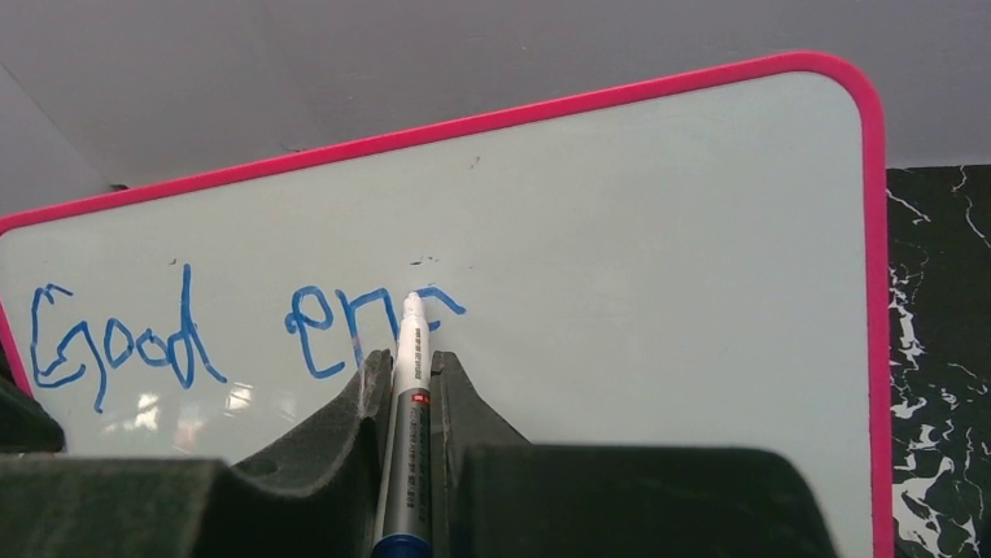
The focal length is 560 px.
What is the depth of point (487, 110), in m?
0.549
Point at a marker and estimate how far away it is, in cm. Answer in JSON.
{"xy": [401, 550], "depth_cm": 8.6}
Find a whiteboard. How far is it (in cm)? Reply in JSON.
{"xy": [629, 230], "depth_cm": 18.5}
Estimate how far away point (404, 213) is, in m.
0.201
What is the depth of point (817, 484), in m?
0.186
